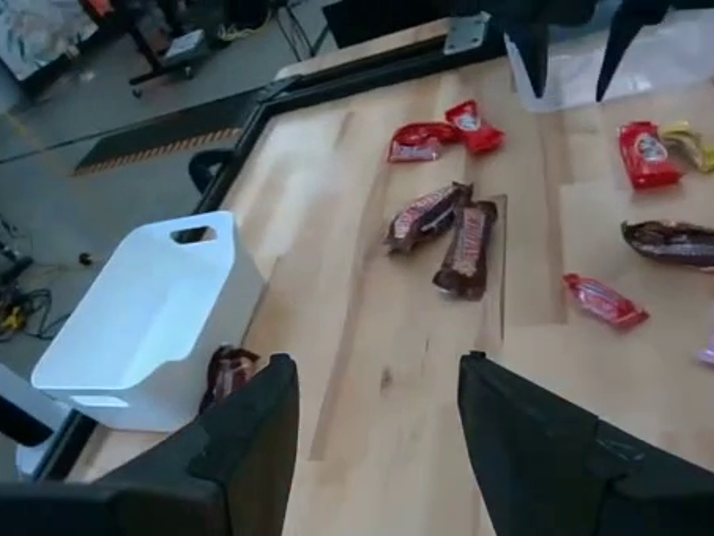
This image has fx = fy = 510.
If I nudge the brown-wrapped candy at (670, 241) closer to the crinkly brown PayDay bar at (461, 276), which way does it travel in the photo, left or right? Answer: left
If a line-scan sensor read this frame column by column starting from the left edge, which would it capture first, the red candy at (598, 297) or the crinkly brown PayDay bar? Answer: the crinkly brown PayDay bar
